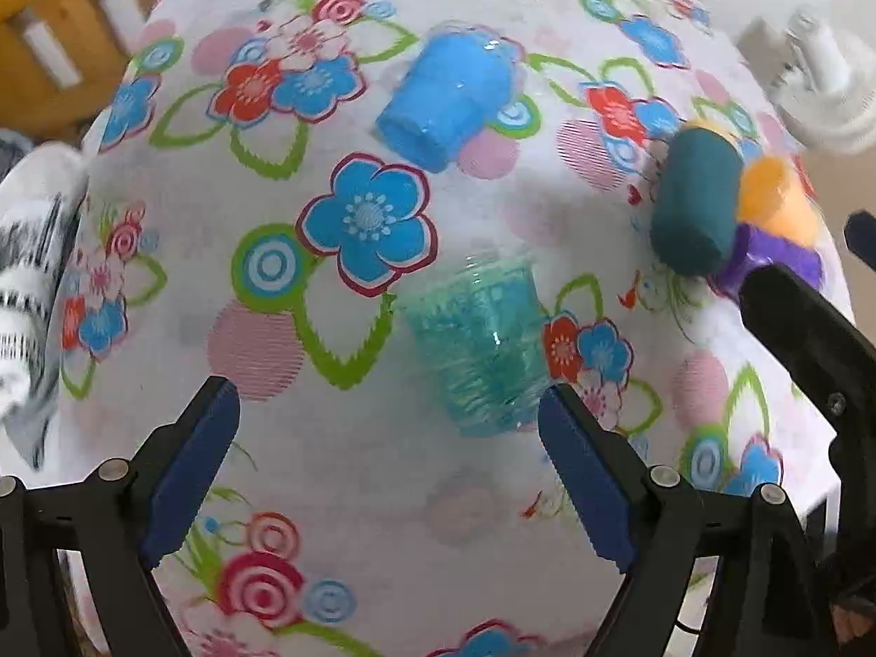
camera proximity the teal glitter cup seen at (476, 322) vs the blue cup seen at (453, 92): the teal glitter cup
true width of the teal glitter cup seen at (476, 322): 5.6 centimetres
